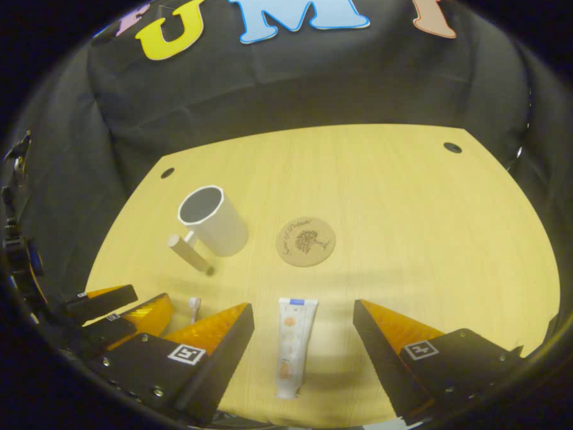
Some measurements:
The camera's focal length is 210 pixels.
Which is closer: the coaster @ 306,241, the cup @ 213,220? Tell me briefly.
=> The cup is closest.
camera to pixel 192,95 distance pls
Give it in mm. Tell me briefly.
=> About 520 mm from the camera.
What's nearer the camera in this picture, pixel 247,165 or the white toothpaste tube @ 291,346? Tell me briefly.
=> The white toothpaste tube @ 291,346 is closest.
